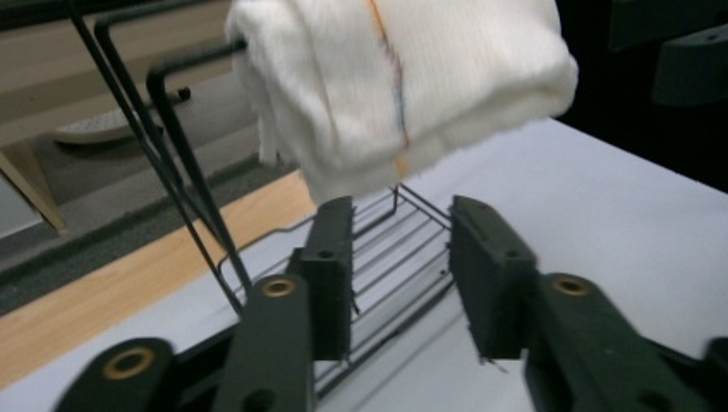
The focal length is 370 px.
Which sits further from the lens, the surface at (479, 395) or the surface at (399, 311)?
the surface at (399, 311)
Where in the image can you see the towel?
(395, 88)
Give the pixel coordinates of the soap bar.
not in the image
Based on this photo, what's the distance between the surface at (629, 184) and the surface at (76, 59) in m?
1.346 m
